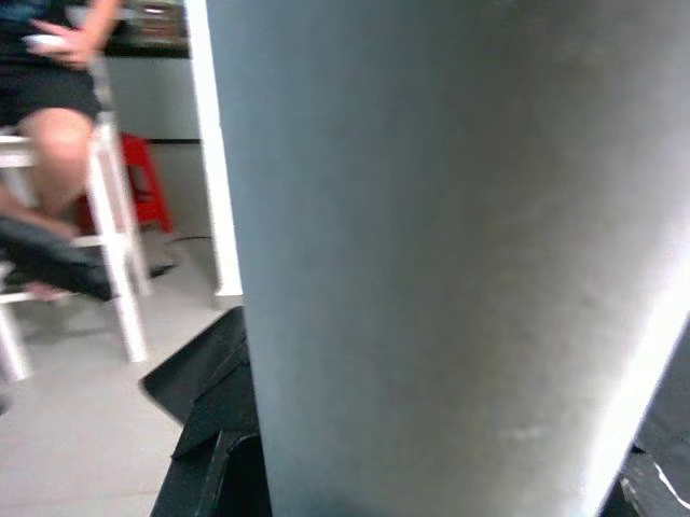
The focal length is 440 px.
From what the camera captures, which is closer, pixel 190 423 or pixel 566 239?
pixel 566 239

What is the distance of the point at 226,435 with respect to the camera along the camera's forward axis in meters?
0.06

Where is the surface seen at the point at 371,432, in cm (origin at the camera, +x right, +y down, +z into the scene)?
(0.3, 2.3, 5.5)

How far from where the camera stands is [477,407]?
51 mm

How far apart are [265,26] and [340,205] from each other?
0.72 inches

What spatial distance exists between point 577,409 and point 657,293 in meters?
0.02

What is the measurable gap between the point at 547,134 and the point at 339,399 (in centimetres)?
3.8

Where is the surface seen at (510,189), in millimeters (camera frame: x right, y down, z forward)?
(16, -6, 41)

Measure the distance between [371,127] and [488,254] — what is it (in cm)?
1.7

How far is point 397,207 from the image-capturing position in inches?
1.70

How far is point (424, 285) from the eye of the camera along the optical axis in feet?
0.15

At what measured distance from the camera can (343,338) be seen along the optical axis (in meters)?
0.05

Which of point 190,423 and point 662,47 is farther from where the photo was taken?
point 190,423

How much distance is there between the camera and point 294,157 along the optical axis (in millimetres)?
45

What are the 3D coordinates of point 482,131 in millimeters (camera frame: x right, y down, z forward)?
(12, -11, 39)

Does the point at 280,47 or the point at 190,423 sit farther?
the point at 190,423

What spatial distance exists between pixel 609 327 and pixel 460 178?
2.5 cm

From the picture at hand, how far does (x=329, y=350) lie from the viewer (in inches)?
2.06

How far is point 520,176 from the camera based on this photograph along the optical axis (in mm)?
40

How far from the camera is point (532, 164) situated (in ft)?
0.13
